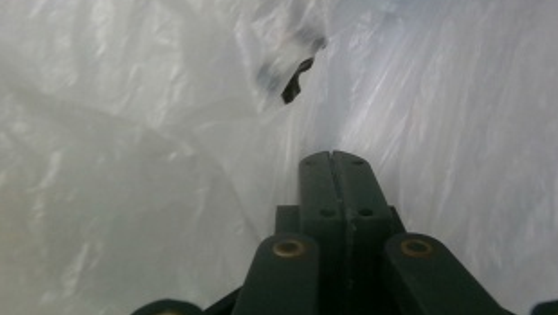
closer one (the surface at (335, 166), the surface at (36, 177)): The surface at (335, 166).
nearer to lens (the surface at (400, 285) / the surface at (168, 171)): The surface at (400, 285).
the surface at (398, 121) z distance from camera: 114 millimetres.
viewer distance to the surface at (161, 270): 121 millimetres.
